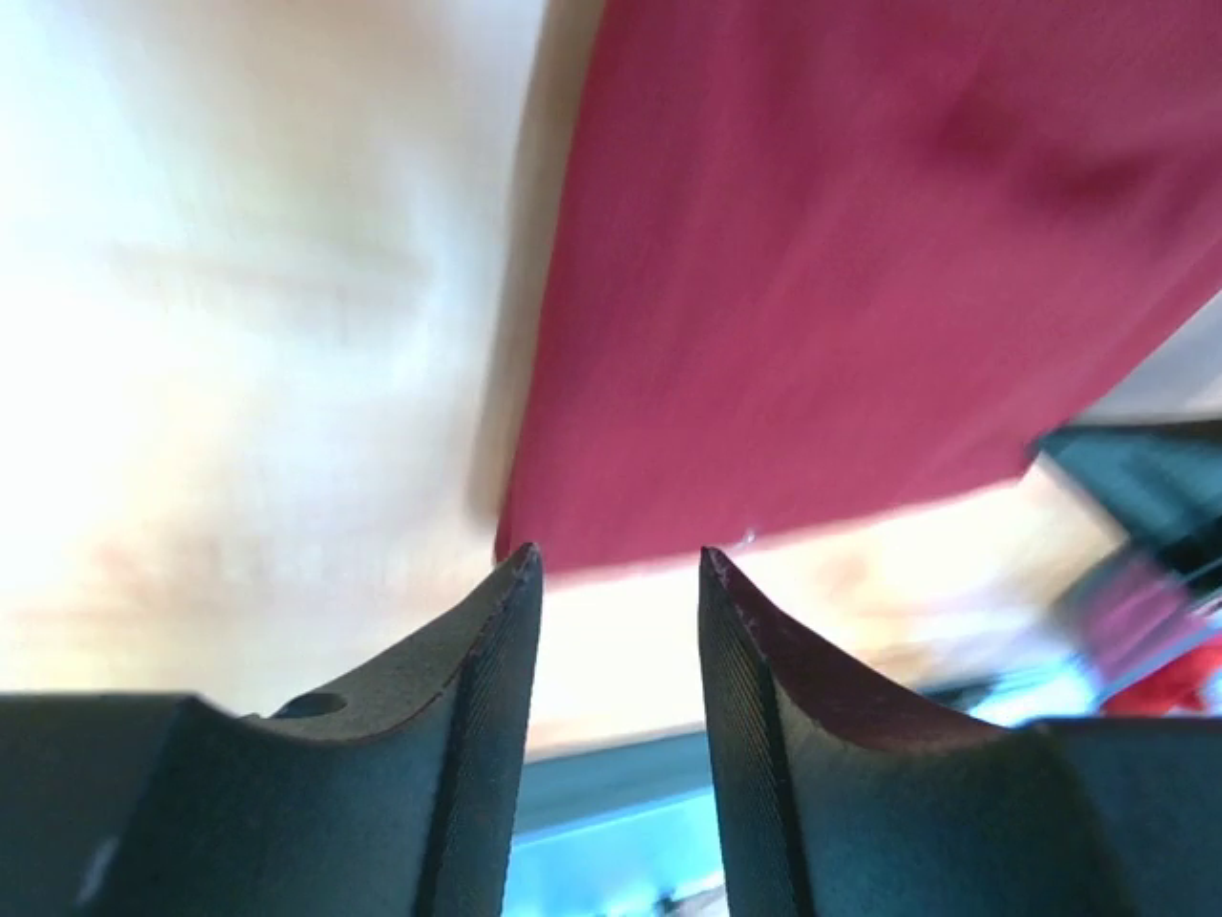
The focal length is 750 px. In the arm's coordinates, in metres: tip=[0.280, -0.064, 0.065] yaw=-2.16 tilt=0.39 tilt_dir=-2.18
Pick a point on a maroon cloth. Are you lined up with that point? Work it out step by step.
Maroon cloth: pixel (871, 237)
Where the gripper would land: (530, 379)
Error right in the image ≈ 0.094 m
Error up in the image ≈ 0.018 m
Image right, in the arm's axes = (cos(yaw), sin(yaw)) = (cos(-2.16), sin(-2.16)) = (-0.556, -0.831)
Image up, in the arm's axes = (-sin(yaw), cos(yaw)) = (0.831, -0.556)
Move = error right × image right + error up × image up = 0.094 × (-0.556, -0.831) + 0.018 × (0.831, -0.556) = (-0.037, -0.088) m
New position = tip + move = (0.280, -0.064) + (-0.037, -0.088) = (0.243, -0.152) m
Length of the move = √((-0.037)² + (-0.088)²) = 0.095 m
Lined up (within 0.02 m)? 0.095 ≥ 0.02, so no
